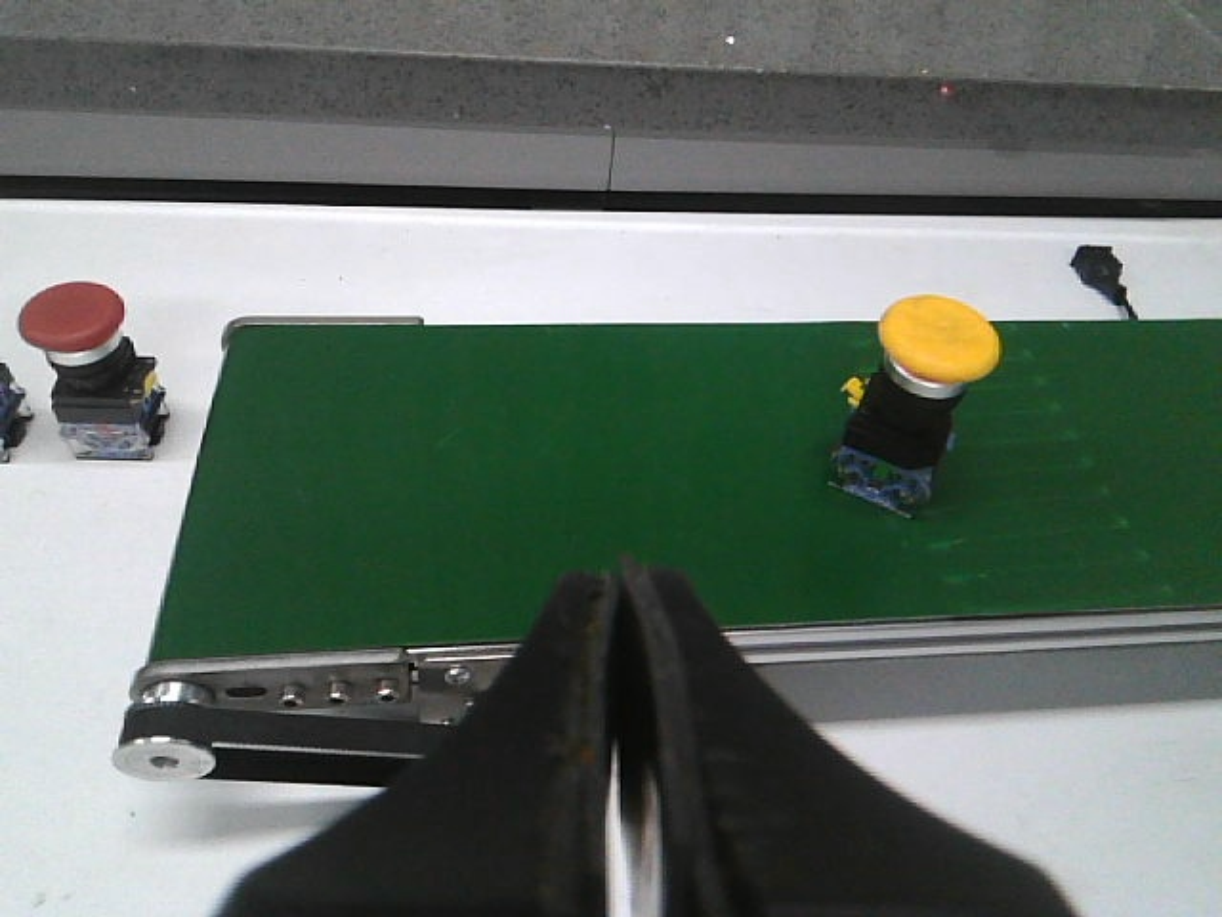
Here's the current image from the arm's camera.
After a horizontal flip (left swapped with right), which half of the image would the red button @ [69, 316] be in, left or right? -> right
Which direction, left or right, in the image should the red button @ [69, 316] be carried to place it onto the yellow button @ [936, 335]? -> right
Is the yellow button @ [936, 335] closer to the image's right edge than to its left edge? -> yes
